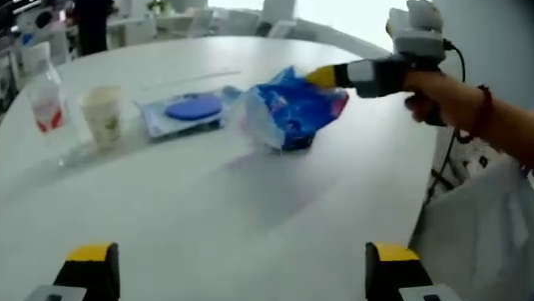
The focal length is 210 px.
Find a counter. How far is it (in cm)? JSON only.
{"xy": [212, 211], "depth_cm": 22.3}
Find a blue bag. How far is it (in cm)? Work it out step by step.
Location: (292, 110)
Endpoints: (246, 92), (323, 127)
Size in pixels = √((323 - 246)² + (127 - 92)²) = 85 px
Actual size ≈ 10.3 cm
Depth = focal length · actual size / size in pixels = 210 · 10.3 / 85 = 25.4 cm
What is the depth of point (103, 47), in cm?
191.0
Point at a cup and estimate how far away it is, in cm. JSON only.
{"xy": [102, 114], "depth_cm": 23.4}
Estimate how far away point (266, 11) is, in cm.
269.9
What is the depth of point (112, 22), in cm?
219.7
